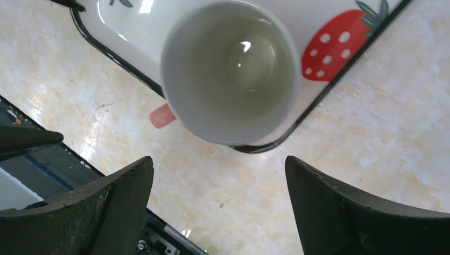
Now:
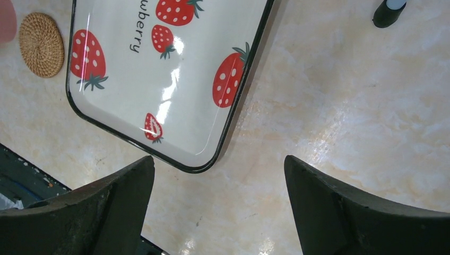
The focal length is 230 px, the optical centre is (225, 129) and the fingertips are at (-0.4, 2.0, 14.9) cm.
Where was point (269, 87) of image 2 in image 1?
[382, 70]
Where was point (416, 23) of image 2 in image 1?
out of view
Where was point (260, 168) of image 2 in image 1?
[327, 162]
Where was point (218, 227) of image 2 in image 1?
[248, 213]
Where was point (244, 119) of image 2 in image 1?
[330, 101]
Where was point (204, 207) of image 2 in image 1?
[237, 189]
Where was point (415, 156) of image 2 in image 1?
out of view
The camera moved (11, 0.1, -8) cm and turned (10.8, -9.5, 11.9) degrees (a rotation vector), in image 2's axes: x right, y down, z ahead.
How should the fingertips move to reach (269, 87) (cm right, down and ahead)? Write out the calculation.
Match in image 1: (382, 70)
Lens distortion: small
Without the rotation = (382, 70) rotated by (-10.8, 9.5, -11.9) degrees = (423, 72)
Parallax in x = 423 − 269 = 154 px
Pixels from centre = 423 − 225 = 198 px
Depth = (focal length × move right − pixels from centre × move ahead) ÷ parallax = (230 × 11 − 198 × (-8)) ÷ 154 = (2530 − (-1584)) ÷ 154 = 4114 ÷ 154 = 26.7 cm
Right of the camera = (x − centre x) × depth ÷ focal length = (269 − 225) × 26.7 ÷ 230 = 5.1 cm
Down from the camera = (y − centre y) × depth ÷ focal length = (87 − 129) × 26.7 ÷ 230 = -4.9 cm
Offset = (right, down, depth) − fingertips = (5.1, -4.9, 26.7) − (-0.4, 2.0, 14.9) = (5.5, -6.9, 11.8) cm
Is that point where the fingertips would close? no
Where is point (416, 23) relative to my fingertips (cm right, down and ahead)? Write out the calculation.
Match in image 1: out of view, so can't triangulate
Depth ≈ 20.9 cm
Right of the camera ≈ 17.6 cm
Down from the camera ≈ -9.7 cm
Offset = (right, down, depth) − fingertips = (17.6, -9.7, 20.9) − (-0.4, 2.0, 14.9) = (18.0, -11.7, 6.0) cm
Is that point where the fingertips would close? no
